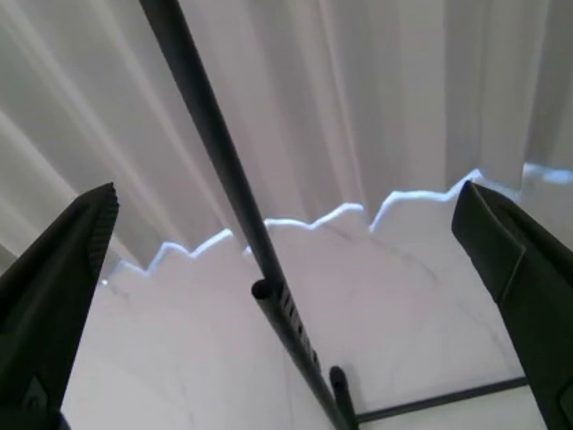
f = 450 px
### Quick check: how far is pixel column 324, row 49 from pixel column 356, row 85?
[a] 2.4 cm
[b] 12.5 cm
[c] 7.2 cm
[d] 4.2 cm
[b] 12.5 cm

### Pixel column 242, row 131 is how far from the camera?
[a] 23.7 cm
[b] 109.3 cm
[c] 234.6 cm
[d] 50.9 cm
[b] 109.3 cm

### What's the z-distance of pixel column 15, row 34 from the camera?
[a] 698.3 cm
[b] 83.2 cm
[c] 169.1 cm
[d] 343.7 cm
[b] 83.2 cm

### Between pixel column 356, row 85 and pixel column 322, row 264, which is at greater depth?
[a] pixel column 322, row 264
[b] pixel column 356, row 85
[a] pixel column 322, row 264

